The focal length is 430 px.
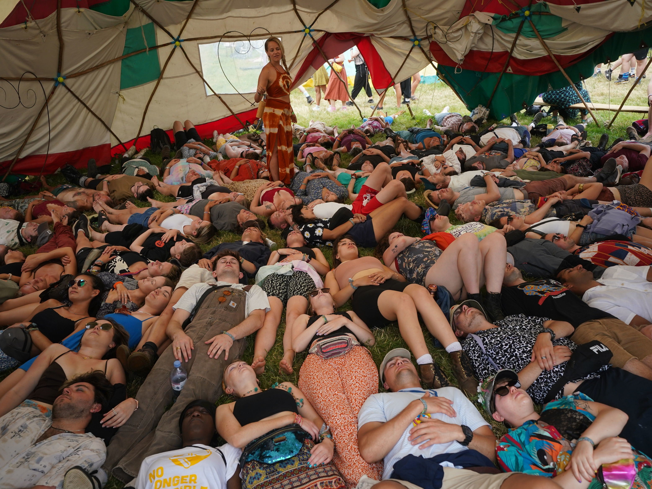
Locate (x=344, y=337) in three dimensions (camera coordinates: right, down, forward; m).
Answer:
(0.14, 0.70, 3.20)

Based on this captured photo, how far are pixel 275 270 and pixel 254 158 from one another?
4.09 metres

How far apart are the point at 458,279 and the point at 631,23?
6.75m

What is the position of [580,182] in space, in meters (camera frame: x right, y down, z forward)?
(3.33, -0.81, 5.46)

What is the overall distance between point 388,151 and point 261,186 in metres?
2.58

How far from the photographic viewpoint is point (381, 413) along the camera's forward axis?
2582 millimetres

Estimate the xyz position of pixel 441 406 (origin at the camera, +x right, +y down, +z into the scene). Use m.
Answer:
(0.69, 0.96, 2.51)

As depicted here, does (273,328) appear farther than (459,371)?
Yes

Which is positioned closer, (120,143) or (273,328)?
(273,328)

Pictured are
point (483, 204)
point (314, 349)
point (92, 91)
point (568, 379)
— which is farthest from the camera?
point (92, 91)

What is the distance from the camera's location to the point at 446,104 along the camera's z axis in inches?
473

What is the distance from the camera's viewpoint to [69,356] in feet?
10.6

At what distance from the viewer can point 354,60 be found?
13080 millimetres

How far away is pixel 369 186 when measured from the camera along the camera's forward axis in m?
5.64

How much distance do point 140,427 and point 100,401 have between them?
32cm

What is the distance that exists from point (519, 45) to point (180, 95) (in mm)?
7416

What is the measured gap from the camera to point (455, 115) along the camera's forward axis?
9.31 meters

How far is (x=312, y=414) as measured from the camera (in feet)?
9.15

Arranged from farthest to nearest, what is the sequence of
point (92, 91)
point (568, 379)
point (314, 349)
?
point (92, 91), point (314, 349), point (568, 379)

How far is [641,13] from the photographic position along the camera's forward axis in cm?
694

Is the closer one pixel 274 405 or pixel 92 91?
pixel 274 405

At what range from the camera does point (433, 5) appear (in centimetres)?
915

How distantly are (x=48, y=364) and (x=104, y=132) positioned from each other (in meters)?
6.99
